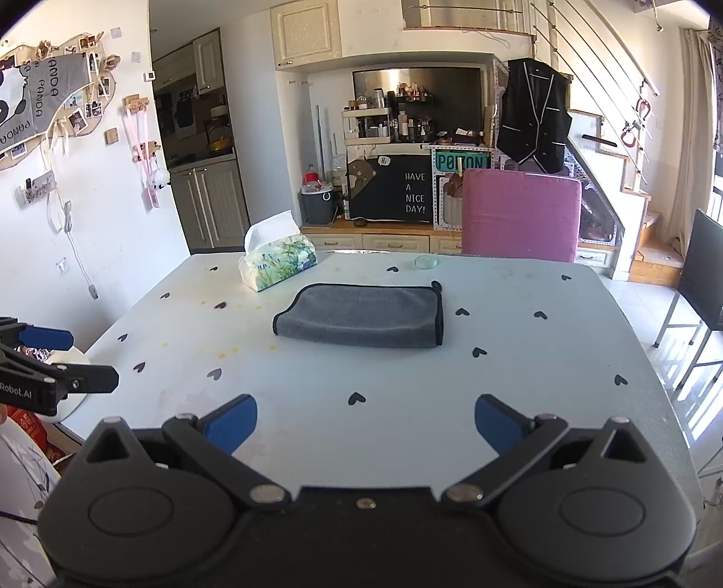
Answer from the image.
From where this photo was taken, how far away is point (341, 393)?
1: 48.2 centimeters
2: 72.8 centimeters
1: 48.2 centimeters
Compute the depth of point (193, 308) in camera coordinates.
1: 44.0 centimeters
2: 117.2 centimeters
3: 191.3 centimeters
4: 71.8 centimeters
4: 71.8 centimeters
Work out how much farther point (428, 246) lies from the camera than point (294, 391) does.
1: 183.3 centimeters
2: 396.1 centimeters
1: 183.3 centimeters
